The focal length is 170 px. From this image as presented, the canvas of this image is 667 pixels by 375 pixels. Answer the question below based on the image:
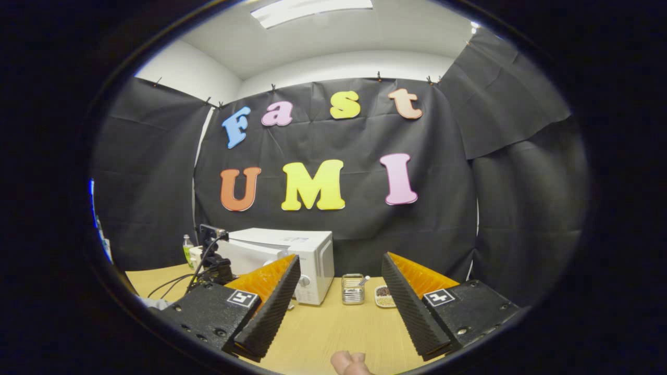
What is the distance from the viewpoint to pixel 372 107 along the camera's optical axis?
92.7cm

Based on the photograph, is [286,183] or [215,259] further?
[286,183]

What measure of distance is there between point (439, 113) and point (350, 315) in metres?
1.292

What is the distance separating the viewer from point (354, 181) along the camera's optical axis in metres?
0.885

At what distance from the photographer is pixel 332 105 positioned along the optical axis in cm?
95.4

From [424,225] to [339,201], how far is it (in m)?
0.496

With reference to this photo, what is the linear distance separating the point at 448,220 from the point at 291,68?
2.345 metres

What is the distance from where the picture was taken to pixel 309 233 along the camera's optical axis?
678 millimetres

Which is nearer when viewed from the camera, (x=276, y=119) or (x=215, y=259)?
(x=215, y=259)

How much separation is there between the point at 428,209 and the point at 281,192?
2.727 ft

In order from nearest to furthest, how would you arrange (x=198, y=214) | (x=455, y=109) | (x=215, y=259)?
(x=215, y=259), (x=455, y=109), (x=198, y=214)

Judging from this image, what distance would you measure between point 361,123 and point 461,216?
86.5 cm

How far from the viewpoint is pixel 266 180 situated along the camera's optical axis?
0.927 metres

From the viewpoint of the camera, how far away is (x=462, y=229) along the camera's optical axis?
747mm

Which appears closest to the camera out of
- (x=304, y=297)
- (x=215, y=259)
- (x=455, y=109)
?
(x=215, y=259)

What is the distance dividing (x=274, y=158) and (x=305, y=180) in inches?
10.30

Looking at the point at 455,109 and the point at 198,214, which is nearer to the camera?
the point at 455,109

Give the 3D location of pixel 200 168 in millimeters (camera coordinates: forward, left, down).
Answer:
(935, 1013, -194)

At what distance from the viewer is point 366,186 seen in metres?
0.872

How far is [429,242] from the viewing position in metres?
0.783

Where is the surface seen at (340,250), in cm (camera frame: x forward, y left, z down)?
(83.2, -2.4, 35.6)

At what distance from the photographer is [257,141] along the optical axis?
0.972 meters

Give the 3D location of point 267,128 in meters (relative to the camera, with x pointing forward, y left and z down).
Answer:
(0.982, 0.462, -0.475)
